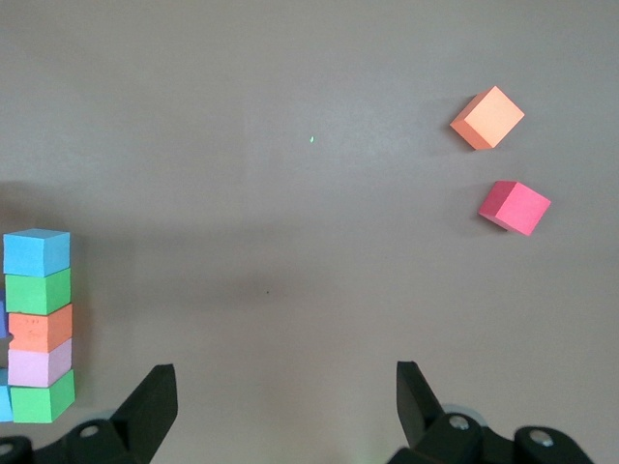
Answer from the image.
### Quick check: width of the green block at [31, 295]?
~56 mm

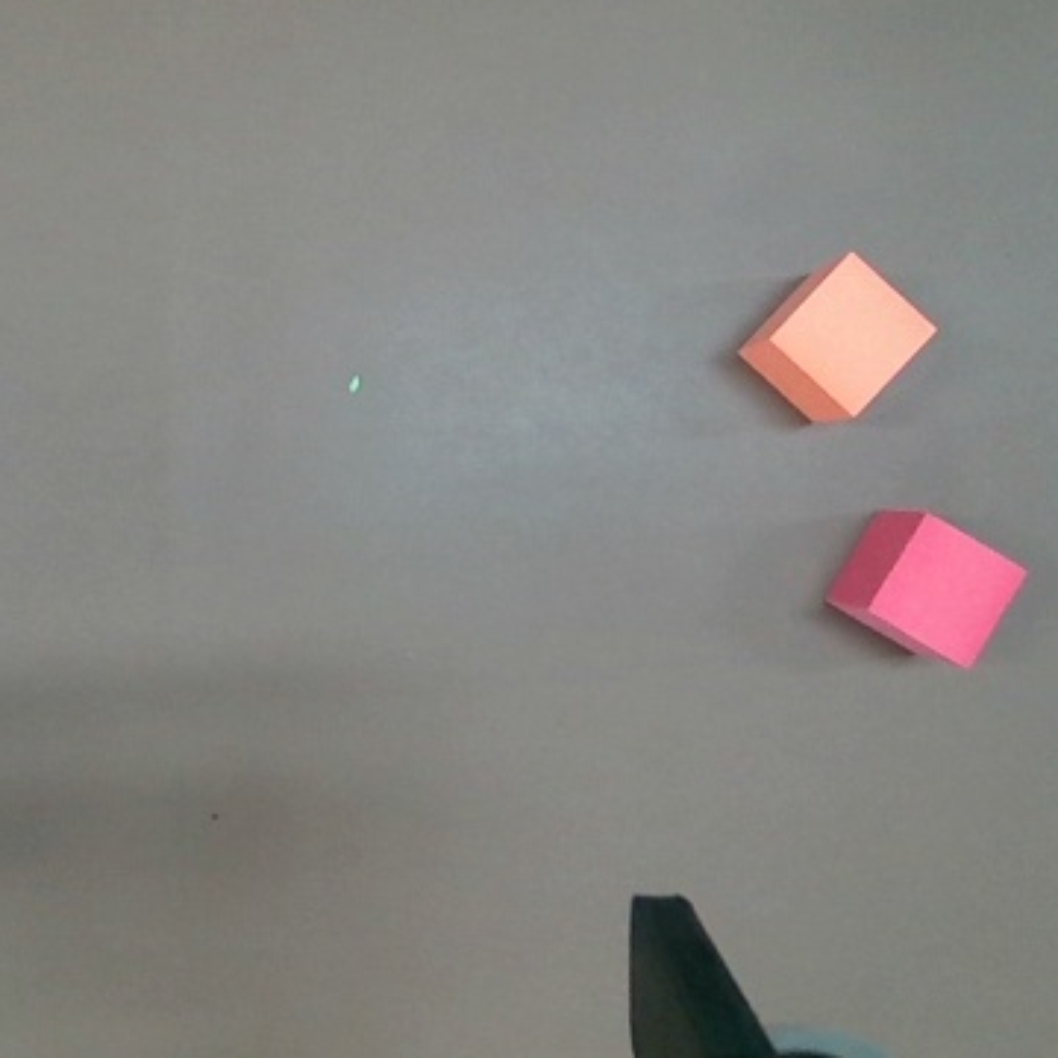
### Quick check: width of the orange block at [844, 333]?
~74 mm

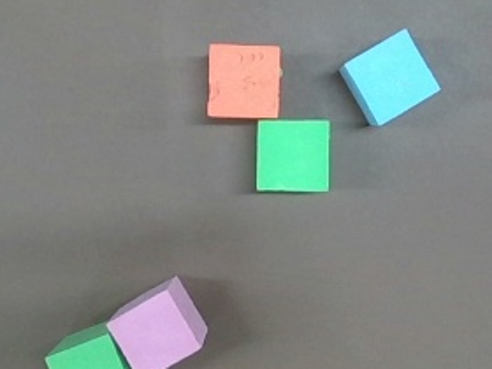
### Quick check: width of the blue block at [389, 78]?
~64 mm

